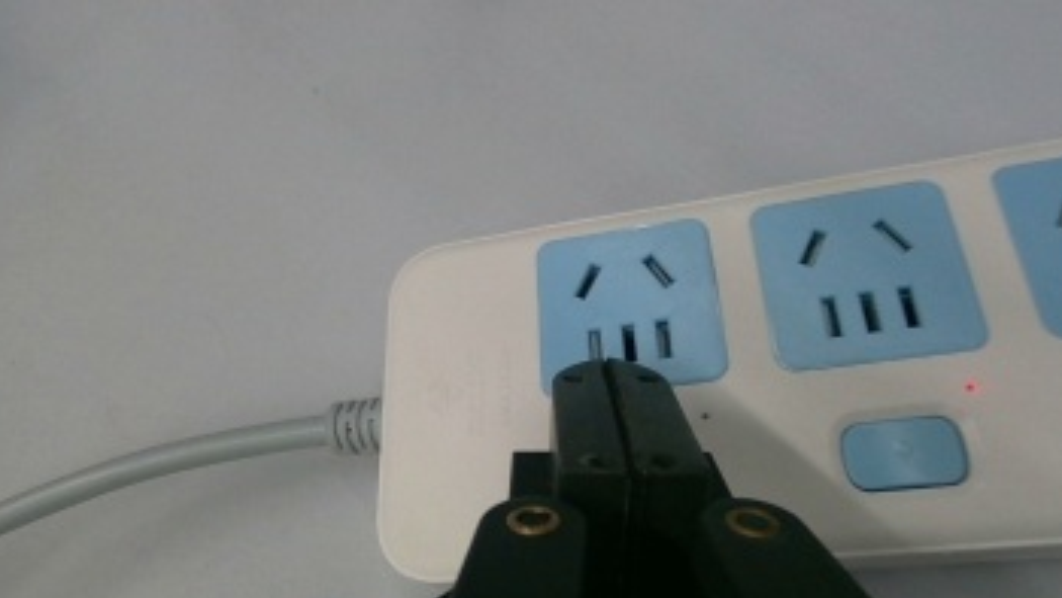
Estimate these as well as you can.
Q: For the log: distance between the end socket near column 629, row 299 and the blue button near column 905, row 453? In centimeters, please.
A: About 5.3 centimeters apart.
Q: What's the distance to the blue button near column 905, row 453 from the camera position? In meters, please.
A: It's 0.104 meters away.
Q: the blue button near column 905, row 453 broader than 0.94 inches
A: nope
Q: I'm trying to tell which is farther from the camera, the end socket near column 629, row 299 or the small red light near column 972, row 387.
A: The end socket is deeper.
